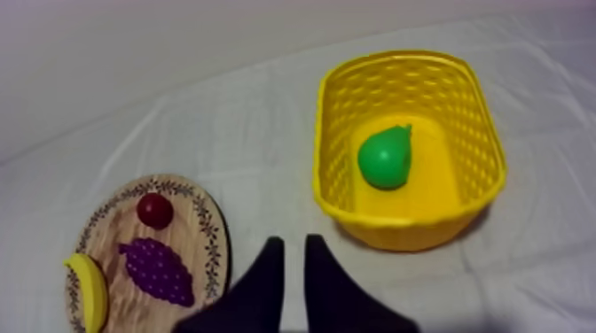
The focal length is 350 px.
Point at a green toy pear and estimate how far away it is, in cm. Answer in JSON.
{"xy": [385, 158], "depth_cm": 38.1}
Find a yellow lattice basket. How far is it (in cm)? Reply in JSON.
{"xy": [339, 100], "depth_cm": 41.8}
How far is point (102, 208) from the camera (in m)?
0.50
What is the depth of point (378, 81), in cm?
42.1
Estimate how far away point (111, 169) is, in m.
0.56
